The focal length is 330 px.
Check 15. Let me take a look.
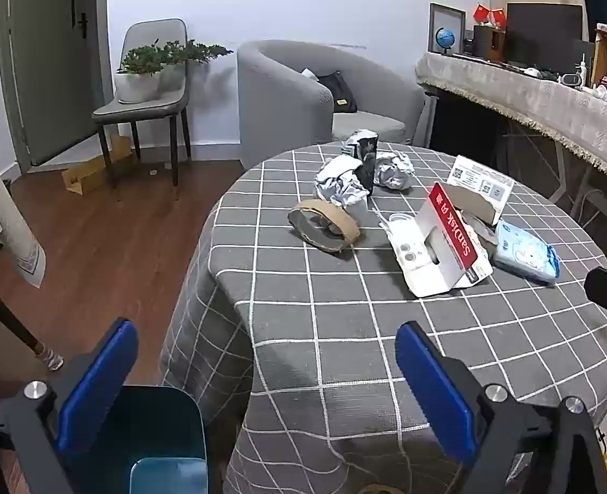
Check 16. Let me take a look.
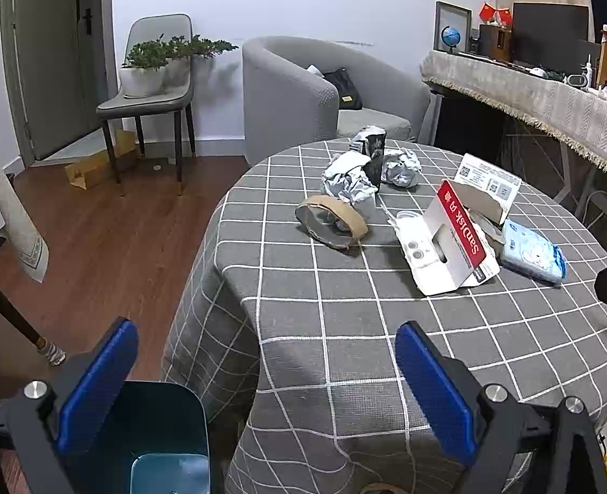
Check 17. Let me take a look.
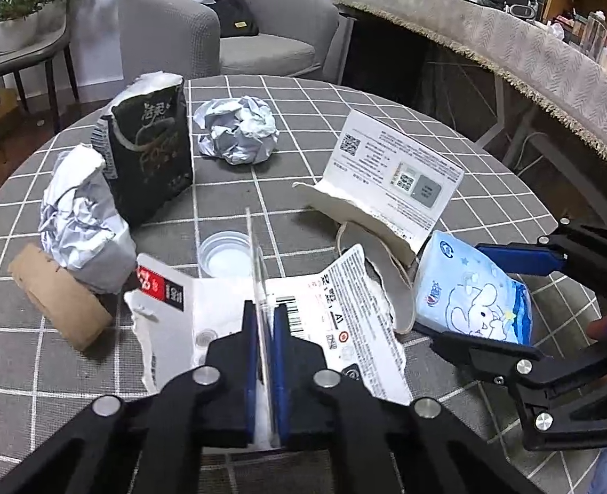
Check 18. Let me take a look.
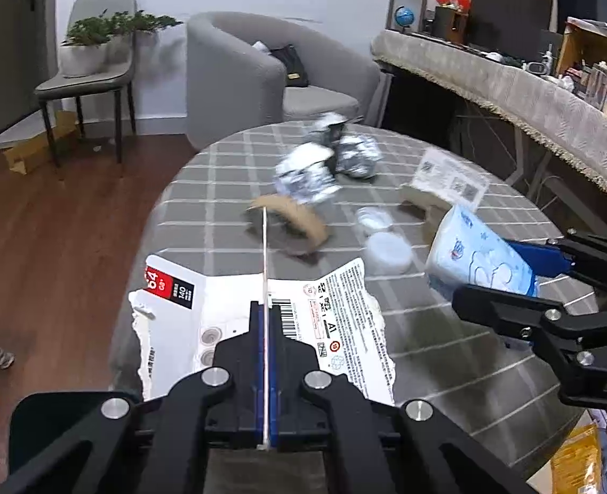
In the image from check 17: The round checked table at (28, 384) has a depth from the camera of 95mm.
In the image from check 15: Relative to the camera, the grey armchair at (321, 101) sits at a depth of 901mm.
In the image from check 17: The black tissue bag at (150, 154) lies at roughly 145mm from the camera.
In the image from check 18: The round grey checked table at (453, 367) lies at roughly 183mm from the camera.
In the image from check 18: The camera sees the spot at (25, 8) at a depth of 1226mm.
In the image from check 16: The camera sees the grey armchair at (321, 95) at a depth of 891mm.
